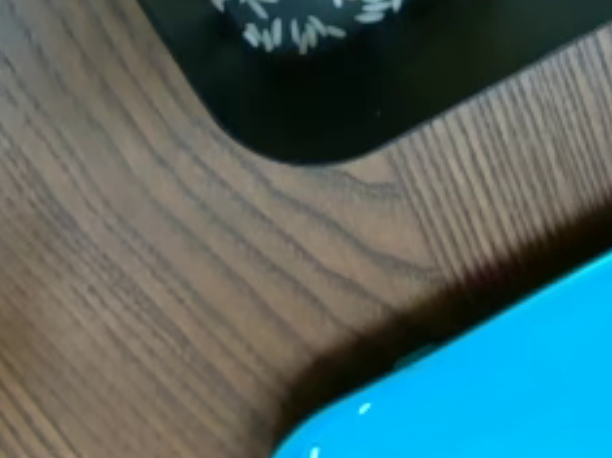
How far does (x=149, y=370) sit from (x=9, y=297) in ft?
0.149

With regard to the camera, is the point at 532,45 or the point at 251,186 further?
the point at 251,186

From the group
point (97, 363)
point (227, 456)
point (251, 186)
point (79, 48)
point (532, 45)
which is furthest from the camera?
point (227, 456)

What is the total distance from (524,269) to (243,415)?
0.092m

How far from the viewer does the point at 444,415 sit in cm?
26.5

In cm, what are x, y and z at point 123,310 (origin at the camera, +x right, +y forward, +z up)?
(-5.0, 23.1, -2.2)

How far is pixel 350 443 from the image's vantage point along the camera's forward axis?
10.45 inches

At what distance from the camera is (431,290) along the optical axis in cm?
24.4

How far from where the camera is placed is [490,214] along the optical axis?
234 millimetres

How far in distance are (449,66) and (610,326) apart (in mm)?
117

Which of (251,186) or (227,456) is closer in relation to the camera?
(251,186)

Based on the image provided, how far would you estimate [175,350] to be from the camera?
0.240 metres

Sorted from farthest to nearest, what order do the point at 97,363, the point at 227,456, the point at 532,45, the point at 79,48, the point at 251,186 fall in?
1. the point at 227,456
2. the point at 97,363
3. the point at 251,186
4. the point at 79,48
5. the point at 532,45

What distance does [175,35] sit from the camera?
0.570 ft

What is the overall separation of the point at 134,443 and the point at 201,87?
129mm

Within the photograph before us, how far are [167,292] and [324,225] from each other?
0.046 metres

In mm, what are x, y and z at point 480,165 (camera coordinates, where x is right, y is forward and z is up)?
(45, 225, 17)

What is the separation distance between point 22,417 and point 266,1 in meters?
0.141

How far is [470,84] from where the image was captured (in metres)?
0.172

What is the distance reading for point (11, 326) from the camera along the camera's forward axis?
22.8cm

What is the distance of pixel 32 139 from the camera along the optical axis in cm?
20.1

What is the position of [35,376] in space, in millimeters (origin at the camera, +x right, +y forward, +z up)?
(-77, 237, -41)

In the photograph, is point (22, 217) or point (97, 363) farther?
point (97, 363)
